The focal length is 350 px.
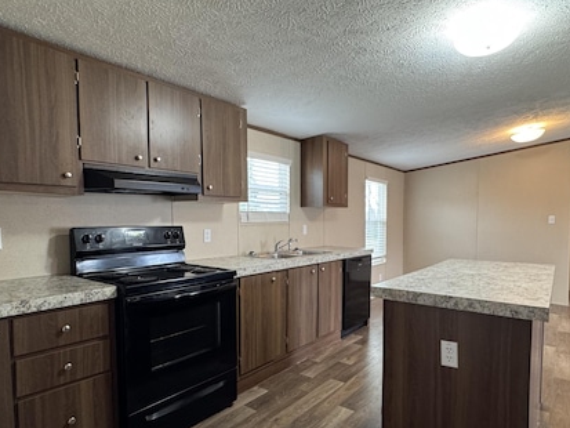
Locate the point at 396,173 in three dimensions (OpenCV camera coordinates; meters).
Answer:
(2.15, -0.74, 6.77)

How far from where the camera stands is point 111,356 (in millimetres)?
1797

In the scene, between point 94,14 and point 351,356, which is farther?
point 351,356

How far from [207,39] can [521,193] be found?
5.68m

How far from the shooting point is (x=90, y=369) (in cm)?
173

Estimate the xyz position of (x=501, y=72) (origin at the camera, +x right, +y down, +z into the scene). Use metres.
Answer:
(1.59, -1.02, 2.63)

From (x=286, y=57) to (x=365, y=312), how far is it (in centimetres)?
296

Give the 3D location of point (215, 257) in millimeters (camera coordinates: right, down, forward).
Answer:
(-619, 407, 3148)

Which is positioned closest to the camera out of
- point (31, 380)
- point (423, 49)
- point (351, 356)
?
point (31, 380)

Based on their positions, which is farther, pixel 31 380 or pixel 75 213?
pixel 75 213

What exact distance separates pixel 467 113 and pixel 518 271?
2.01 m

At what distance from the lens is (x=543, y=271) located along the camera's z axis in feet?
7.14

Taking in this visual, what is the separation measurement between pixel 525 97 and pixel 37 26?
3636 mm

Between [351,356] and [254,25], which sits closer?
[254,25]

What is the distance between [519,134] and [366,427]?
3.72 m

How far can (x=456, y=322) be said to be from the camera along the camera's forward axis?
5.07 ft

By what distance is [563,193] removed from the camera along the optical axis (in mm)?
5271

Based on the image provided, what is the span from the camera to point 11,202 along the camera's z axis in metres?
2.04

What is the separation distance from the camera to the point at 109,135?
2.16m

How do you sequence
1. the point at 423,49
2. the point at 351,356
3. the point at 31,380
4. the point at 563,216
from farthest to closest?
1. the point at 563,216
2. the point at 351,356
3. the point at 423,49
4. the point at 31,380

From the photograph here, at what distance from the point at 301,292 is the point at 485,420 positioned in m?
1.79

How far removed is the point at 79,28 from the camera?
1.84m

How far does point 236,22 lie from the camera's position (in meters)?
1.85
